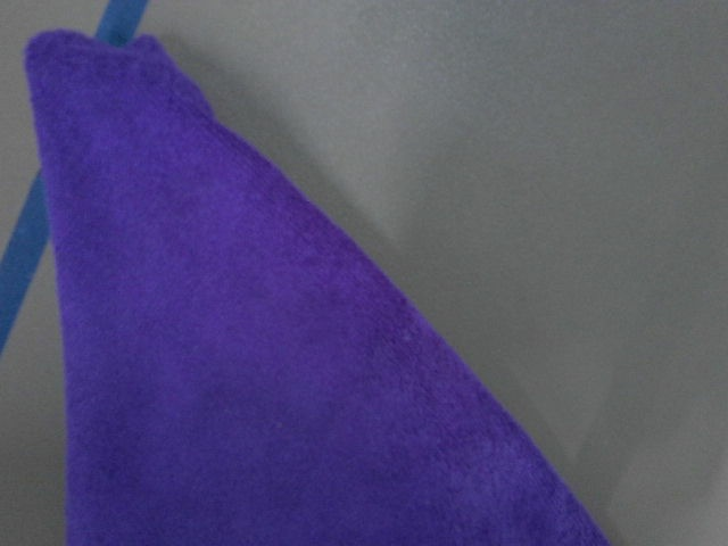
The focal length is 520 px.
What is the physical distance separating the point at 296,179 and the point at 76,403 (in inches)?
3.64

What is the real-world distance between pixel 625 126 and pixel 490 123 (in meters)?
0.042

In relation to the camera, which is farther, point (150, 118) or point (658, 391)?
point (658, 391)

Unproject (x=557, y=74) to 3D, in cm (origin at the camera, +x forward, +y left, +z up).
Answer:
(15.9, -5.9, 6.0)

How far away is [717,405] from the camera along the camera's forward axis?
0.544 ft

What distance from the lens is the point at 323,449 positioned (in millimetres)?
154

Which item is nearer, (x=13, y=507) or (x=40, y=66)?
(x=40, y=66)

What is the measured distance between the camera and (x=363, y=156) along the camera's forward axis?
159 mm

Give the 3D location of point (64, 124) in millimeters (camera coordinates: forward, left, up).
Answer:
(144, 82, 40)

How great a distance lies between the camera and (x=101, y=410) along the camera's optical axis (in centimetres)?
15.4

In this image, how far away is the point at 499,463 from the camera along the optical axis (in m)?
0.150

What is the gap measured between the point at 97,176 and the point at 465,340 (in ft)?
0.388

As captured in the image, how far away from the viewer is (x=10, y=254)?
0.157 meters

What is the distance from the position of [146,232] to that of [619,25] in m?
0.154

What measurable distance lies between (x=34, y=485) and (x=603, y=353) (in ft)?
0.602

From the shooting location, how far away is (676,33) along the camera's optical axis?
0.523 ft

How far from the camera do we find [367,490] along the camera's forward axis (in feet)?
0.503

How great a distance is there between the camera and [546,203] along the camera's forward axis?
162 mm

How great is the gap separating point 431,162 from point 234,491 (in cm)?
11.5

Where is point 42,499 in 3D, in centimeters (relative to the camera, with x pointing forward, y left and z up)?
(16.4, 10.1, -7.2)
